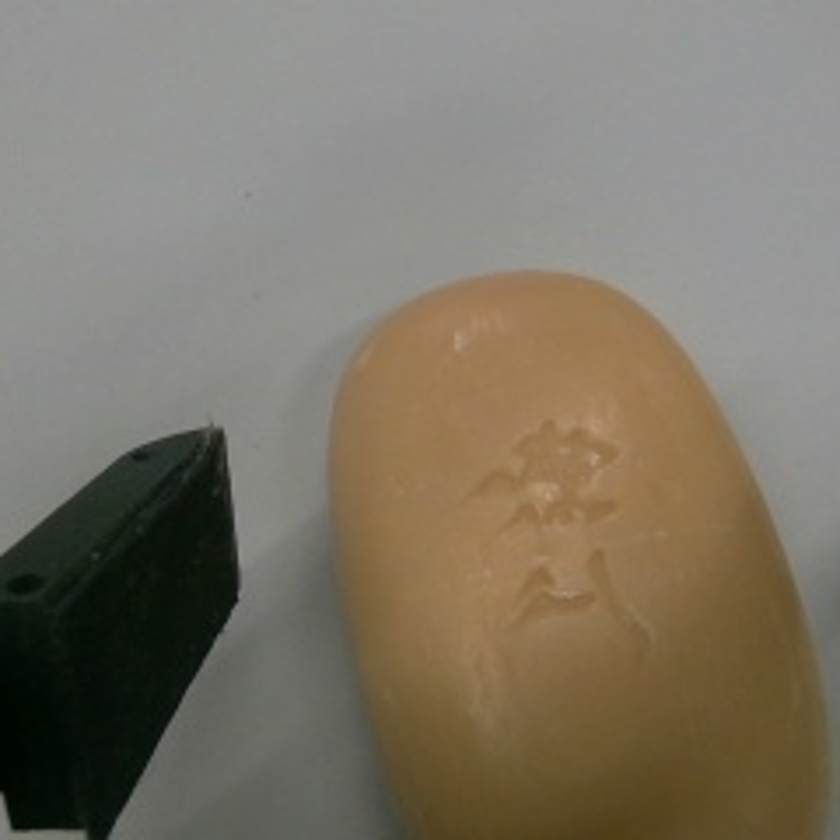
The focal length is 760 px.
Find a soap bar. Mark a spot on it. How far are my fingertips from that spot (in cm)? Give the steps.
Where the fingertips would meet: pixel (534, 471), depth ≈ 11.4 cm
Soap bar: pixel (579, 638), depth ≈ 8.7 cm
Ahead = object depth − fingertip depth = 8.7 − 11.4 = -2.7 cm
Right of the fingertips ≈ 0.3 cm
Down from the fingertips ≈ 1.8 cm
Straight-line distance = √(ahead² + right² + down²) = √((-2.7)² + 0.3² + 1.8²) = 3.3 cm
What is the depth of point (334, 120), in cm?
15.3
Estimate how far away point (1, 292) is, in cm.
13.6
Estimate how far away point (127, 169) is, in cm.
14.8
